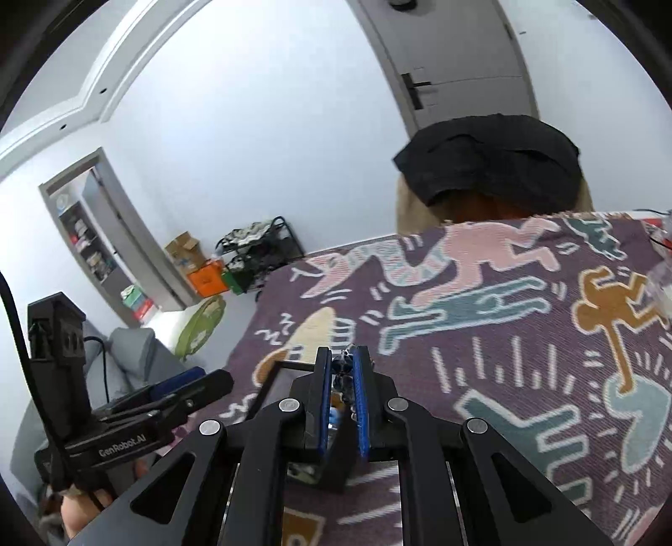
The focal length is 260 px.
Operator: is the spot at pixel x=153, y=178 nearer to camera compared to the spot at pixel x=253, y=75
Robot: no
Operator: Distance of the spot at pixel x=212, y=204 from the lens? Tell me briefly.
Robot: Roughly 188.4cm.
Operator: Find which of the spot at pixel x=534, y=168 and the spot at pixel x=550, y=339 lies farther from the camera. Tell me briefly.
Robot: Farther: the spot at pixel x=534, y=168
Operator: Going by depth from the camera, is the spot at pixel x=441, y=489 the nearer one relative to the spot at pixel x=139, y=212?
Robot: yes
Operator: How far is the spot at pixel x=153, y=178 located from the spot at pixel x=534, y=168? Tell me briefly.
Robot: approx 265.0cm
